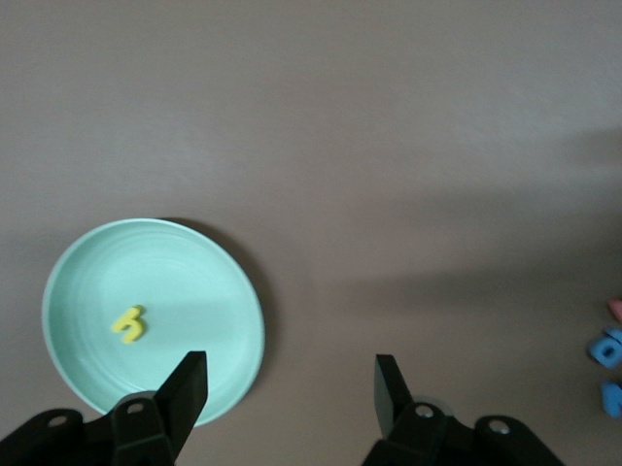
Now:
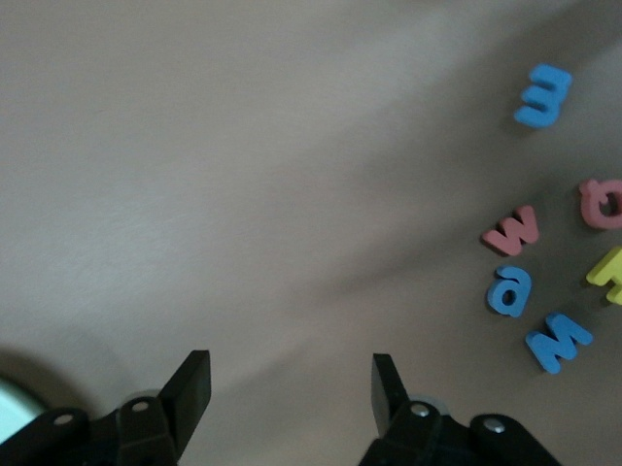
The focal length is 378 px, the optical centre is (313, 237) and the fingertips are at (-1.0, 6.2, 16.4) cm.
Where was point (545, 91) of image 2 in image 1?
out of view
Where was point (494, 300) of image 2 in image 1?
[595, 349]
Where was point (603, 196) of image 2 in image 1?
out of view
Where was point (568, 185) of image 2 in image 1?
out of view
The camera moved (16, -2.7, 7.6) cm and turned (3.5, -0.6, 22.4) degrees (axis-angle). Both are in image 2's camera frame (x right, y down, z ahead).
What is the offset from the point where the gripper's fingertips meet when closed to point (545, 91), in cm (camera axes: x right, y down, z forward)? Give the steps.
Match in image 1: out of view, so can't triangulate
Depth ≈ 24.2 cm
Right of the camera ≈ 15.0 cm
Down from the camera ≈ -9.4 cm
From the fingertips = (right, down, depth) − fingertips = (15.0, -9.4, 24.2) − (-1.0, 6.2, 16.4) = (16.0, -15.6, 7.8) cm
Would the fingertips close on that exact spot? no
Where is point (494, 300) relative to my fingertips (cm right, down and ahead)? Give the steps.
Match in image 1: (595, 349)
Lens distortion: small
Without the rotation = (595, 349) rotated by (-3.5, 0.6, -22.4) degrees = (631, 255)
Disparity in x = 631 − 494 = 137 px
Pixels from centre = 631 − 313 = 318 px
Depth = (focal length × move right − pixels from centre × move ahead) ÷ disparity = (378 × 16 − 318 × 7.6) ÷ 137 = (6048 − 2416.8) ÷ 137 = 3631.2 ÷ 137 = 26.5 cm
Right of the camera = (x − centre x) × depth ÷ focal length = (494 − 313) × 26.5 ÷ 378 = 12.7 cm
Down from the camera = (y − centre y) × depth ÷ focal length = (300 − 237) × 26.5 ÷ 378 = 4.4 cm
From the fingertips = (right, down, depth) − fingertips = (12.7, 4.4, 26.5) − (-1.0, 6.2, 16.4) = (13.7, -1.8, 10.1) cm
Would the fingertips close on that exact spot? no
